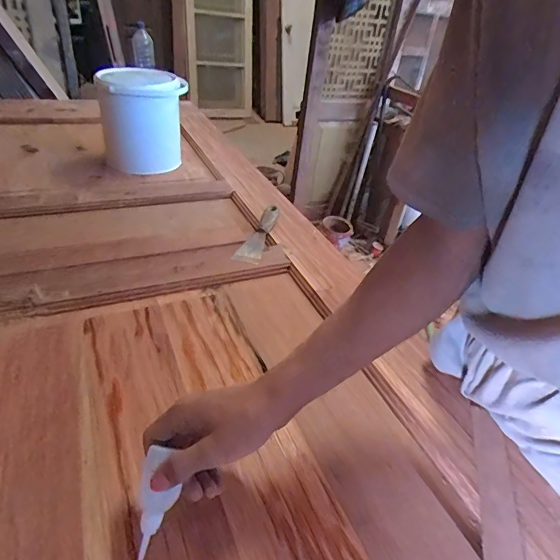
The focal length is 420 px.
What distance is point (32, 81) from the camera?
165.8cm

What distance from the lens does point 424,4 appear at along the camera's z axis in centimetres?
234.5

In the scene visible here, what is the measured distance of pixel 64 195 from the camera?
2.754 feet

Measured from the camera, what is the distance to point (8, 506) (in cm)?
37.2

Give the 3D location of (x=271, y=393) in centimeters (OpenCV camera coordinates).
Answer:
(-0.8, 9.6, 35.3)

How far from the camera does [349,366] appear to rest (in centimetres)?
38.5

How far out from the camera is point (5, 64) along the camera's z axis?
55.89 inches

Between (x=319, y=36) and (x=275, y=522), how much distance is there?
7.912ft

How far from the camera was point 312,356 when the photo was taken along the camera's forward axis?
14.58 inches

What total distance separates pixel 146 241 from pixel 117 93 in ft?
1.199

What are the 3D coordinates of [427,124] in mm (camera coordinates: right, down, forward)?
(120, -127, 342)

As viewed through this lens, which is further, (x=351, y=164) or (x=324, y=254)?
(x=351, y=164)

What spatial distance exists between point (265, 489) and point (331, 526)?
0.219 feet

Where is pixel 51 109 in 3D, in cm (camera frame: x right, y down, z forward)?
(-70.2, -52.5, 128.9)

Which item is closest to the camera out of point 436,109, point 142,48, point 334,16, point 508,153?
point 508,153

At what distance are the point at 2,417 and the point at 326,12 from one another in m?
2.402

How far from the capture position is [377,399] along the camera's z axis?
501 mm

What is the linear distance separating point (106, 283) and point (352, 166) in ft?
7.348

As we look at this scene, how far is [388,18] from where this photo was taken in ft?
7.739

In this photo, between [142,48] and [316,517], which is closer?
[316,517]

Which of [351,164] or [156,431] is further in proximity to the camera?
[351,164]

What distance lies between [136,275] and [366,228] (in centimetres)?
217.9

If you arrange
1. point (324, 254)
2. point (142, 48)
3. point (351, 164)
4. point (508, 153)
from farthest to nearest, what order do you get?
point (351, 164) → point (142, 48) → point (324, 254) → point (508, 153)
